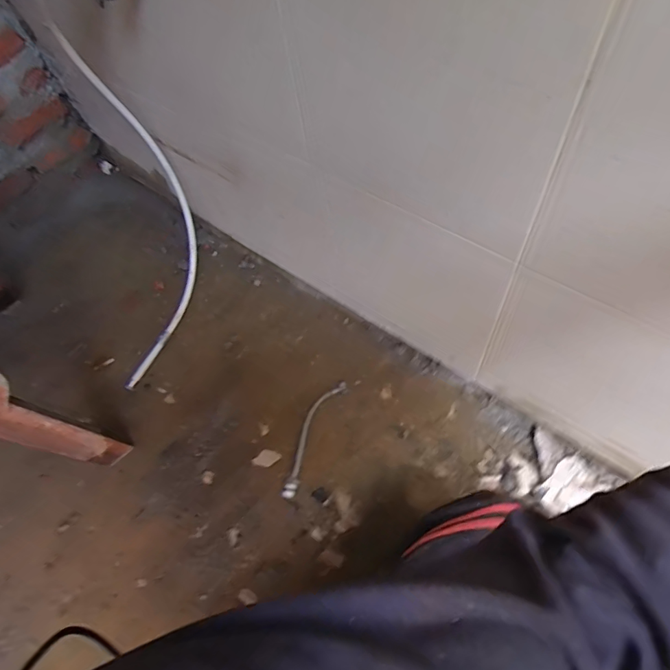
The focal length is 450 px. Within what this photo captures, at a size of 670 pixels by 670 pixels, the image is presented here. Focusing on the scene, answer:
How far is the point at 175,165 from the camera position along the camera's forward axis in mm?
932

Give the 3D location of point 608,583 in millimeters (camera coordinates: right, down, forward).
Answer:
(117, 107, 192)

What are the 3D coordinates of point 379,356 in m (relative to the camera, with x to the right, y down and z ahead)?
(0.091, 0.044, 0.916)

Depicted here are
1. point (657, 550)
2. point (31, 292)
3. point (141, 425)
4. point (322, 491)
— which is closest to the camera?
point (657, 550)

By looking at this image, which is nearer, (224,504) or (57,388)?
(224,504)

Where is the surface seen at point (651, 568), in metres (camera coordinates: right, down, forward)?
(0.132, 0.098, 0.187)

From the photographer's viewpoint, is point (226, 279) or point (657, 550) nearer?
point (657, 550)

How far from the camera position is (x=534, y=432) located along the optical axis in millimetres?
806

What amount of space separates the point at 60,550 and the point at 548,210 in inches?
36.94

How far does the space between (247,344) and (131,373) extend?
242 mm

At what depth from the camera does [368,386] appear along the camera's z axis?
894mm

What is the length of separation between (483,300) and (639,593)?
2.008ft

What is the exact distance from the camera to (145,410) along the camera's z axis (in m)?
0.905

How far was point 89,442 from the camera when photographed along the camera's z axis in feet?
2.510

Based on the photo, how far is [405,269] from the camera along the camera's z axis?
0.837 m

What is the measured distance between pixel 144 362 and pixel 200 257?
280 millimetres

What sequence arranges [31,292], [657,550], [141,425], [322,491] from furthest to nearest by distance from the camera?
[31,292], [141,425], [322,491], [657,550]

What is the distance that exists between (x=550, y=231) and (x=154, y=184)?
93.6 cm

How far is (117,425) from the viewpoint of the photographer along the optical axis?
88.0 cm

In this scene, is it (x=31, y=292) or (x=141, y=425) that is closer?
(x=141, y=425)

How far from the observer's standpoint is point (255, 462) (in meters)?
0.836

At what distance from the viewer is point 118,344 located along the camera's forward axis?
1002 mm

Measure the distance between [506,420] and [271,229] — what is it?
0.583 meters
